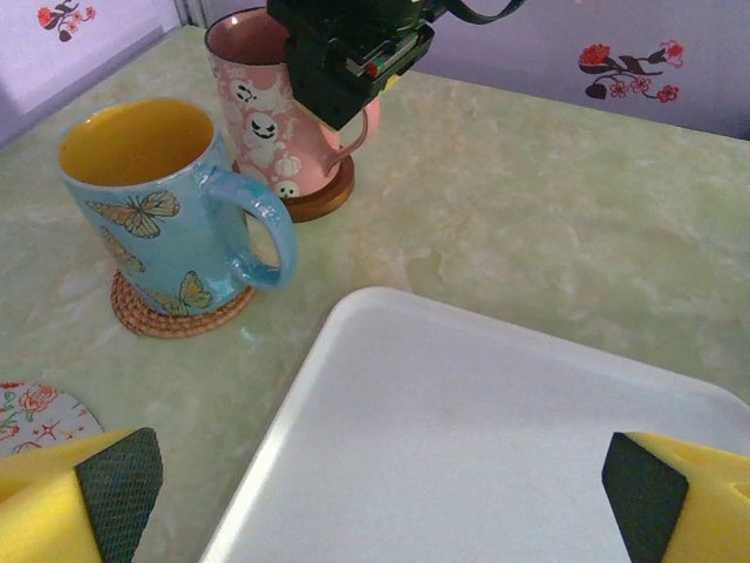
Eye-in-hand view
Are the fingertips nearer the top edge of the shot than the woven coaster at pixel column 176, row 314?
No.

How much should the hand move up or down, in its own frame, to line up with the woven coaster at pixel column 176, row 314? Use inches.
The TCP, moving up or down in the gripper's own frame to center on the woven coaster at pixel column 176, row 314, needs to go 4.0 inches down.

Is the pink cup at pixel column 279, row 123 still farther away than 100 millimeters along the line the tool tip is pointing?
Yes.

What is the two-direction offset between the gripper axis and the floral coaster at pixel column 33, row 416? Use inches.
Aligning the claw with the floral coaster at pixel column 33, row 416 in the gripper's frame takes 8.2 inches left and 5.2 inches down.

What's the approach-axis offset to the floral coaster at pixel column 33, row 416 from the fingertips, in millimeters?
Measured along the approach axis, the fingertips are short of the floral coaster at pixel column 33, row 416 by 126 millimeters.

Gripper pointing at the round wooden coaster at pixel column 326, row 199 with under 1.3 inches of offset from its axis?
No.

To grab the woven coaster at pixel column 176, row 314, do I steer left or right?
The woven coaster at pixel column 176, row 314 lies to the gripper's left.

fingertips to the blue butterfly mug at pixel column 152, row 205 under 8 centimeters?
No.

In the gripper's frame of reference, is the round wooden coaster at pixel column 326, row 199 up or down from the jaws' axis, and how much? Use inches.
In gripper coordinates, the vertical correction needed to align with the round wooden coaster at pixel column 326, row 199 is 2.1 inches down.

